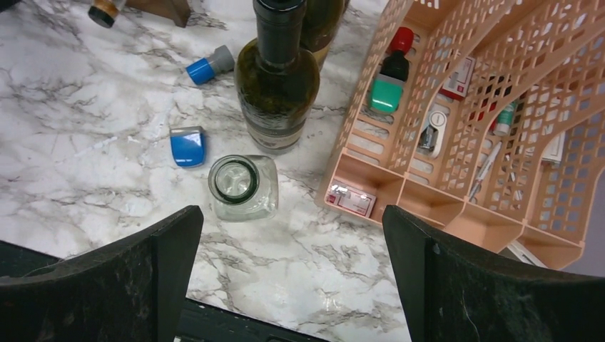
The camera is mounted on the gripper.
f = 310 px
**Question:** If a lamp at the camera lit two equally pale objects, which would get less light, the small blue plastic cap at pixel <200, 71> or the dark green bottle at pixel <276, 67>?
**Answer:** The small blue plastic cap

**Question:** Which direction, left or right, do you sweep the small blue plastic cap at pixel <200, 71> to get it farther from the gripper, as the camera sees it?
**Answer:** Left

